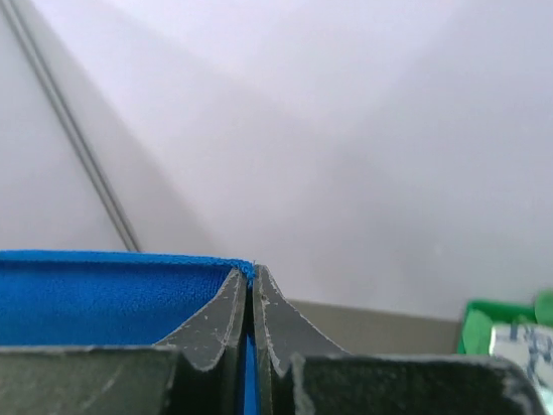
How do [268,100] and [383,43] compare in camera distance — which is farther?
[268,100]

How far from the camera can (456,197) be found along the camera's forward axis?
641 mm

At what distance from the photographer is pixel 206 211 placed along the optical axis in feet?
2.96

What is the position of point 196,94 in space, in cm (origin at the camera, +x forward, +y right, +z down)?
(74.5, -15.0, -21.3)

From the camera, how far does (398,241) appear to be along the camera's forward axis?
0.73 meters

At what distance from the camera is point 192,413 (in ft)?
0.13

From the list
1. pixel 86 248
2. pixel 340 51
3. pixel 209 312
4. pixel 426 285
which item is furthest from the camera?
pixel 86 248

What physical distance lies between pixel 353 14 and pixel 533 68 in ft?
0.80

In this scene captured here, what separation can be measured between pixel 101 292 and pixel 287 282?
2.488 feet

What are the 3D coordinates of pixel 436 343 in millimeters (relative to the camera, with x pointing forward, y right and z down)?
(730, 296, 253)

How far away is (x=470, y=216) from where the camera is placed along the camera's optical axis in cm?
64.7

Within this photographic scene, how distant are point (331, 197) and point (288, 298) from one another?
317 millimetres

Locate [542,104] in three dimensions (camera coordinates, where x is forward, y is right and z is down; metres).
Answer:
(0.528, 0.347, -0.135)

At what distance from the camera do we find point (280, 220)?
824 millimetres

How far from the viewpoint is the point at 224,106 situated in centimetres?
73.5

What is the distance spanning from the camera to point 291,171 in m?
0.75

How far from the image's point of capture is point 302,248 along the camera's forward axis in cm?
83.8

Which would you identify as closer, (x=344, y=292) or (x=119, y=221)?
(x=344, y=292)

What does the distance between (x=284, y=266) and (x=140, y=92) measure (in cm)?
48.0

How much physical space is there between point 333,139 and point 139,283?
55.3 cm

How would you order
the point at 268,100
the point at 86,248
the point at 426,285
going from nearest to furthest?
the point at 268,100, the point at 426,285, the point at 86,248

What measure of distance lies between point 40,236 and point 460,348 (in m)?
0.88

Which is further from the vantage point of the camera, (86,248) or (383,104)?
(86,248)
